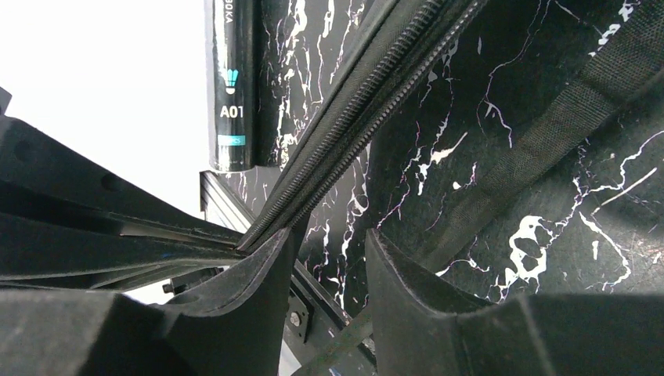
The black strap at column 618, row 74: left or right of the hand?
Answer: Right
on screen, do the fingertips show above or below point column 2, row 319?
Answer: Above
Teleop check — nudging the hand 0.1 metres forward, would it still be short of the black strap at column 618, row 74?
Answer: No
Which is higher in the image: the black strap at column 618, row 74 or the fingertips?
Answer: The black strap at column 618, row 74
